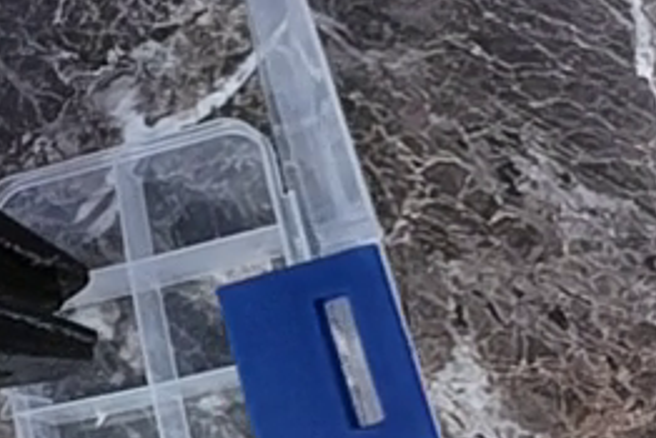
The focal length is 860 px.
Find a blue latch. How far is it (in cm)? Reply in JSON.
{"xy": [336, 396], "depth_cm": 8.9}
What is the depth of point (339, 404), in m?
0.089
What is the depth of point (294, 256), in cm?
17.8
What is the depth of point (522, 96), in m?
0.192
